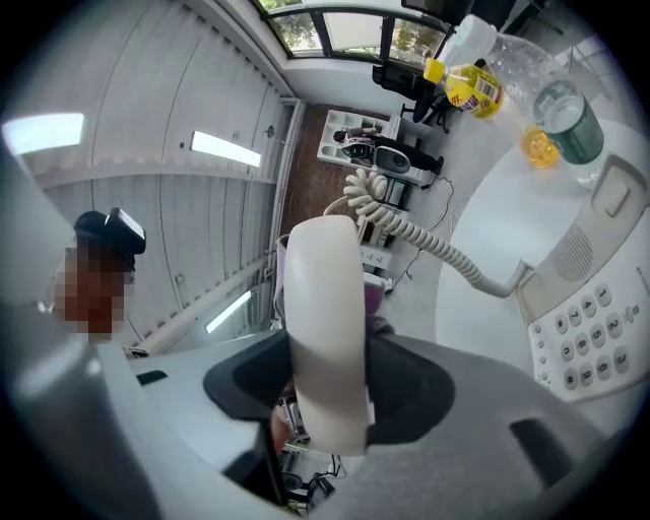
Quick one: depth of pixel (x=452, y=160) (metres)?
1.33
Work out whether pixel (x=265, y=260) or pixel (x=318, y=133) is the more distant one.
pixel (x=265, y=260)
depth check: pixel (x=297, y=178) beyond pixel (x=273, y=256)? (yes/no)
no
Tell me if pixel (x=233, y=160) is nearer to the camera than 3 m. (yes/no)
yes
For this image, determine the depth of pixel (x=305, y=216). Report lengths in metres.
3.52
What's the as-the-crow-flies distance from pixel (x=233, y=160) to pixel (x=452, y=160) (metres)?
3.08
